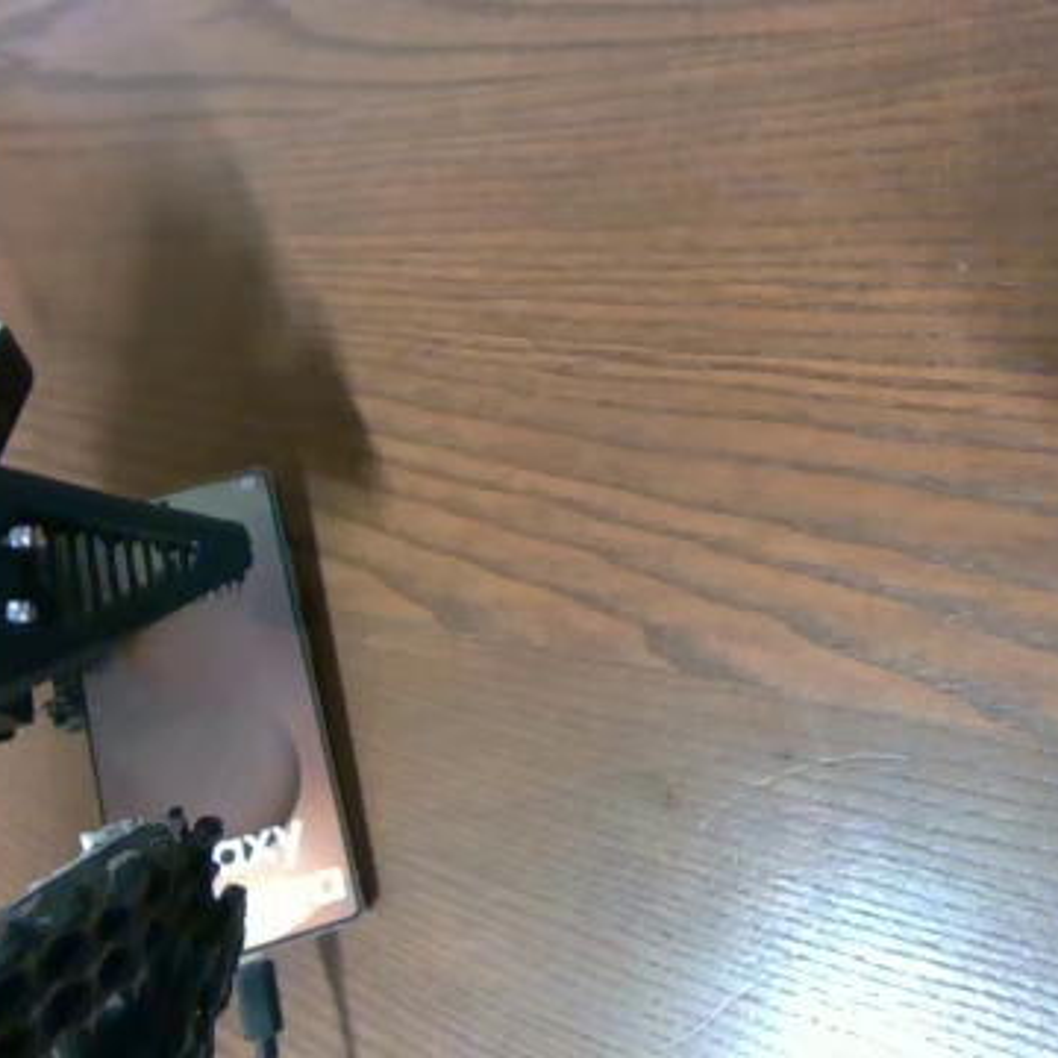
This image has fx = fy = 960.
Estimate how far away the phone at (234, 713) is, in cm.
34.0
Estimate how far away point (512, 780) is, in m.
0.297
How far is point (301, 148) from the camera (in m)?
0.379
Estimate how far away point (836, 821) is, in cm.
24.7
